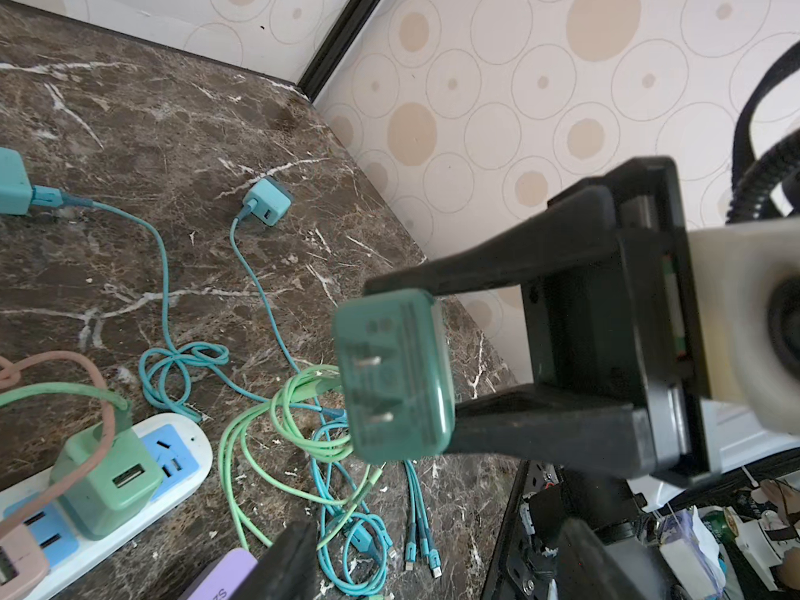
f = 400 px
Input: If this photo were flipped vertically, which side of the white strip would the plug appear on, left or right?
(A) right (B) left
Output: (A)
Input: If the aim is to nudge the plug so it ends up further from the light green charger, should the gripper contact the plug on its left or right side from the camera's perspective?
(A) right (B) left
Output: (B)
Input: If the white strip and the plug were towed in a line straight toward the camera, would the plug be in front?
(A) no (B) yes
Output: (B)
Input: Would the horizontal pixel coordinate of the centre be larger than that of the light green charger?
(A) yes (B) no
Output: (A)
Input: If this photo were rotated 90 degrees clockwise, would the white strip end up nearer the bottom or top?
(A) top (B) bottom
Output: (A)
